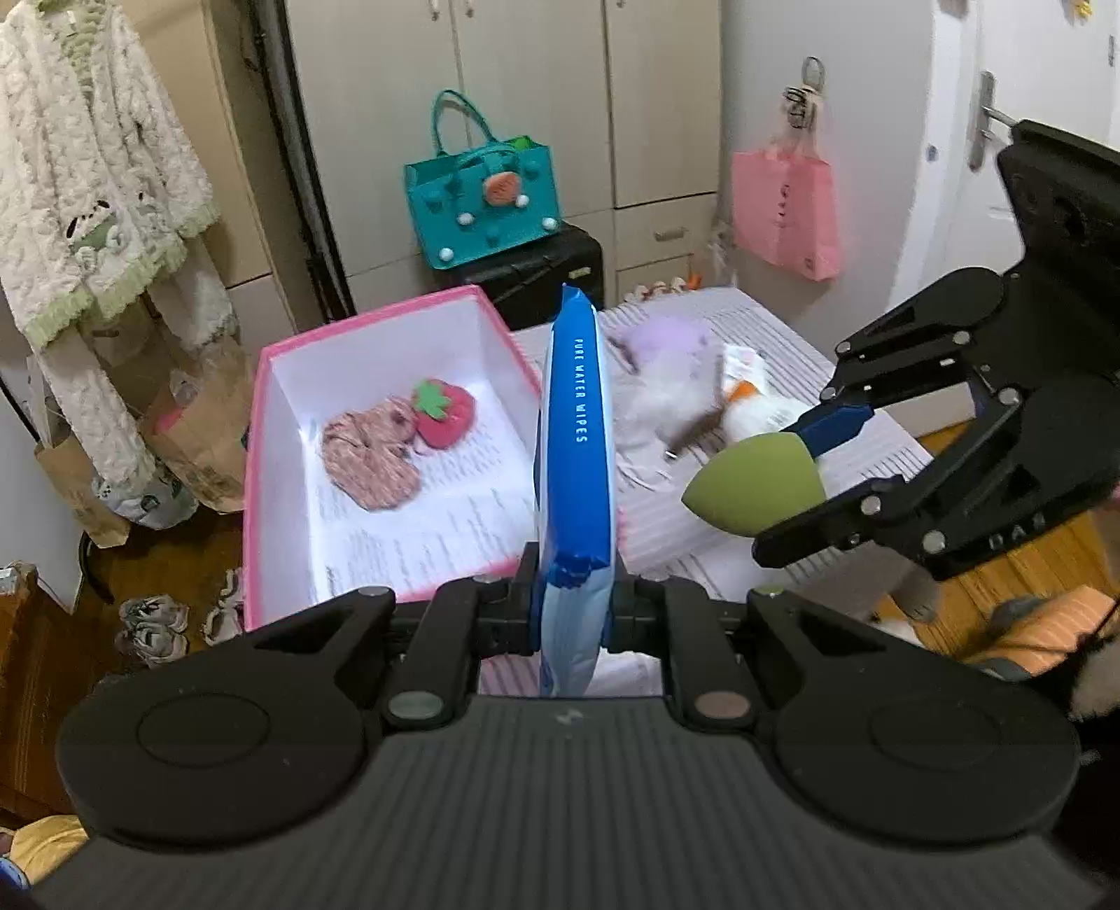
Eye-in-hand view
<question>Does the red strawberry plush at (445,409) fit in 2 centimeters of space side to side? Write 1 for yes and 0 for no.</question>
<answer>0</answer>
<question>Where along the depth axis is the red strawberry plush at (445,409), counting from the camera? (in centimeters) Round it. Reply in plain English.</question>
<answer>I'd estimate 44 centimeters.</answer>
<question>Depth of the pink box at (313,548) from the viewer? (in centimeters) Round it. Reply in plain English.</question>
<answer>The pink box at (313,548) sits about 37 centimeters away.</answer>
